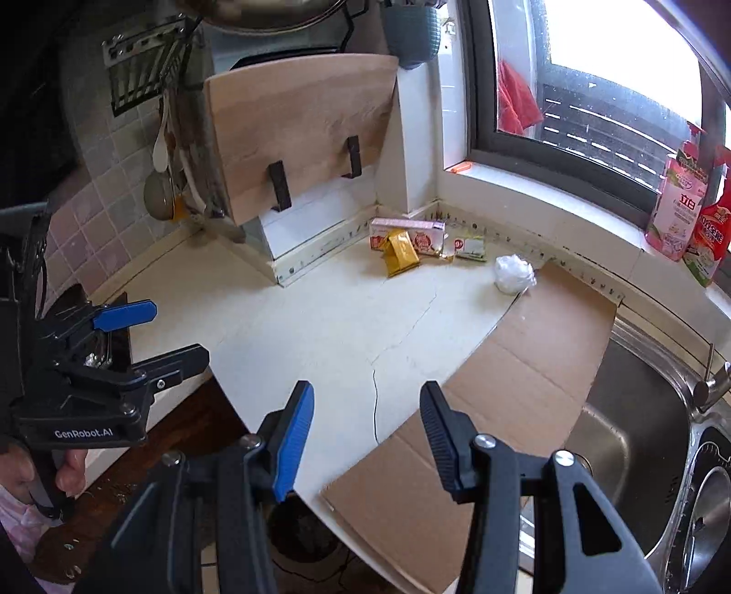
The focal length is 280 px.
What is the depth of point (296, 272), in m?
0.503
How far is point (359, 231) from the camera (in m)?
0.569
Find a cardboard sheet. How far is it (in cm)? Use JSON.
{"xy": [524, 384], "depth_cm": 29.1}
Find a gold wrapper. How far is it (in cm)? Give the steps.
Position in the image: (399, 254)
Edge pixels: (388, 232), (404, 270)
Span in the image = sqrt((404 - 388)^2 + (270 - 232)^2) = 41 px
Actual span ≈ 6.9 cm
Depth = focal length * actual span / span in the image = 280 * 6.9 / 41 = 47.1 cm
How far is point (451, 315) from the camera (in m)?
0.391
